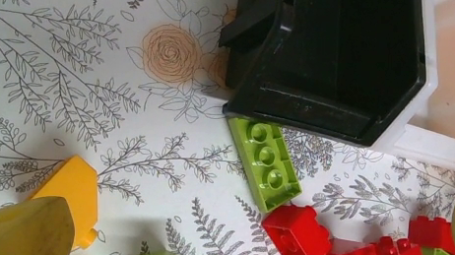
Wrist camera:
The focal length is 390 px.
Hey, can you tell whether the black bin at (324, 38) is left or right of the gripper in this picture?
Right

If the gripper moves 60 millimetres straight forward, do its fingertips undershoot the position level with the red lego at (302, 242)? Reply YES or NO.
YES

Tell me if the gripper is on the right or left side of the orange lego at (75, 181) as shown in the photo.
Right

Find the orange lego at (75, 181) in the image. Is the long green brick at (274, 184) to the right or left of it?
Right

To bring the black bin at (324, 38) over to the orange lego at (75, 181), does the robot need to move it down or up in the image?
Down

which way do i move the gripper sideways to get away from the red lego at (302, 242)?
Left

